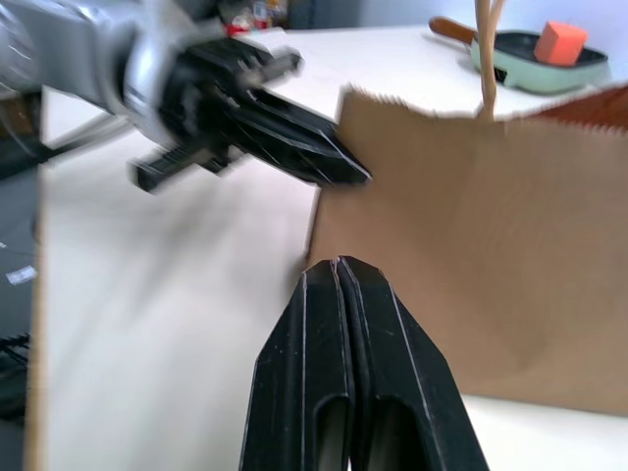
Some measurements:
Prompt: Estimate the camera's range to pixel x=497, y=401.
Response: 19.9 cm.

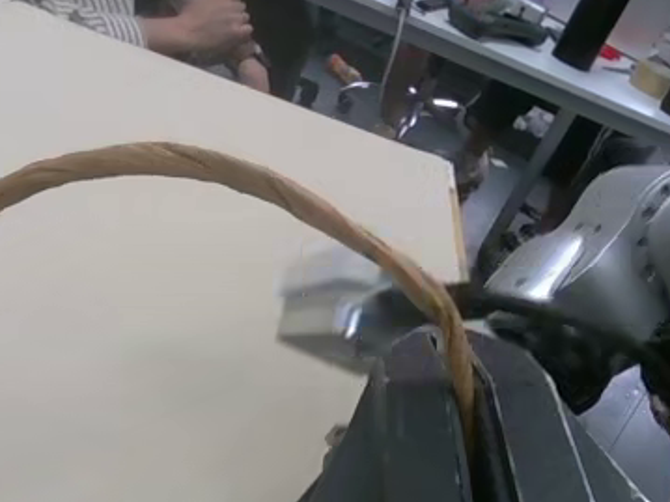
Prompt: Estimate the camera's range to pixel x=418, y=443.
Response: 6.7 cm.

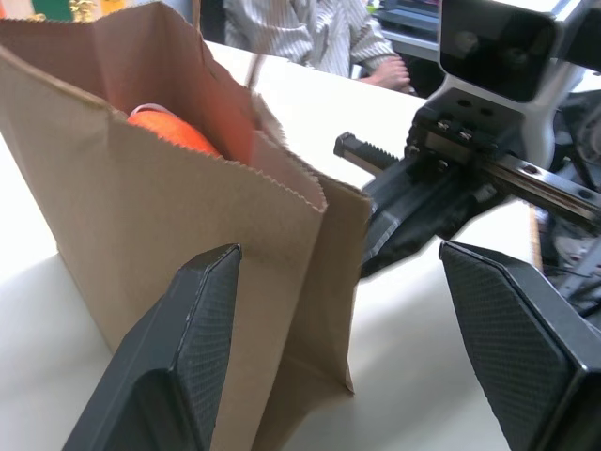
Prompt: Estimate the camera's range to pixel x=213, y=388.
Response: 7.2 cm.

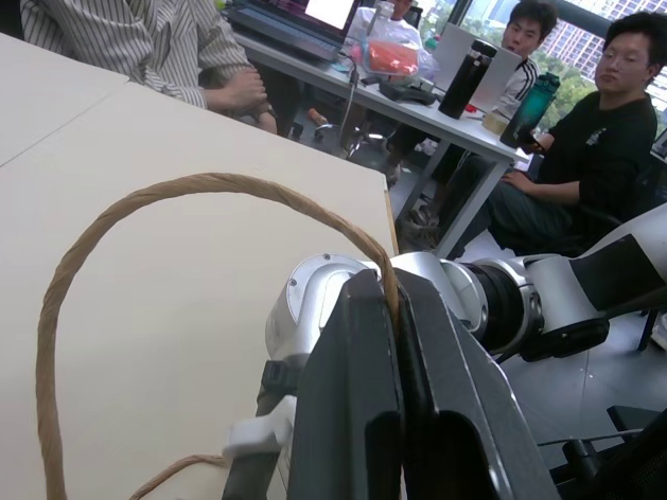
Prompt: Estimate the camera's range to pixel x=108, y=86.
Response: 62.0 cm.

